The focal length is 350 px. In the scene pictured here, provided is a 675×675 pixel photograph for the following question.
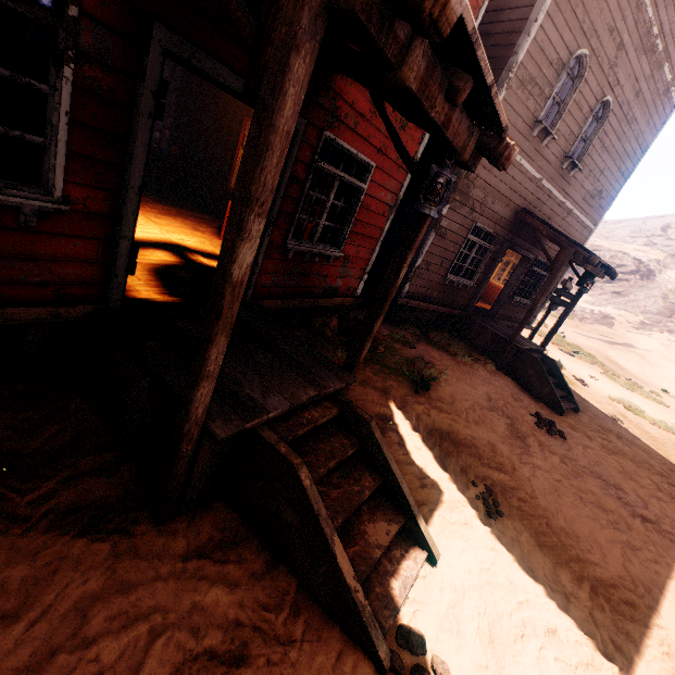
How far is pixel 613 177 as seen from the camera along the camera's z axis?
11.3 meters

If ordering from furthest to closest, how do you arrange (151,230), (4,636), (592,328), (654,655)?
(592,328)
(151,230)
(654,655)
(4,636)

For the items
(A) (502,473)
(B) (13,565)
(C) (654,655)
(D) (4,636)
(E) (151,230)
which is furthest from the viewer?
(E) (151,230)

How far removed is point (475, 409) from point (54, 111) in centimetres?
670

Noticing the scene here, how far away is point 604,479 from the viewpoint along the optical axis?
6.49 meters

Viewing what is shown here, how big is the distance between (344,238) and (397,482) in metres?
3.99

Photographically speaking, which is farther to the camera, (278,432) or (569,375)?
(569,375)

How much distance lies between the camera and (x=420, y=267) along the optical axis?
8567 millimetres

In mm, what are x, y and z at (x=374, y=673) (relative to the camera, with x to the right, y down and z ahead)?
(251, 2277, 2338)

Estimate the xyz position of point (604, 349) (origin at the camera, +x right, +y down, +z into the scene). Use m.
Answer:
(20.44, 0.92, 26.49)

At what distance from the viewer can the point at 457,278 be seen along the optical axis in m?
9.50

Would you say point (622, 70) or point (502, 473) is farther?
point (622, 70)

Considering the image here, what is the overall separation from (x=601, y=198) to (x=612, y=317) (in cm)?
3164

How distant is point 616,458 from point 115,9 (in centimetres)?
1058

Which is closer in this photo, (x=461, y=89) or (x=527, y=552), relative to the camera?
(x=461, y=89)

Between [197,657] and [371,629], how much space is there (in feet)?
3.69

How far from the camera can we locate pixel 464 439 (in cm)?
540

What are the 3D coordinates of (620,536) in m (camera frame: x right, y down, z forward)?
(4.07, 2.86, 4.97)

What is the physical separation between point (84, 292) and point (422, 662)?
4.08 m

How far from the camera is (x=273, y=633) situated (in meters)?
2.33

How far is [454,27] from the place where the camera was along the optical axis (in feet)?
5.79

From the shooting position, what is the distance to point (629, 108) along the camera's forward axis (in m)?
9.75

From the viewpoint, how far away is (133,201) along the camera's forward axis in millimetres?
2982
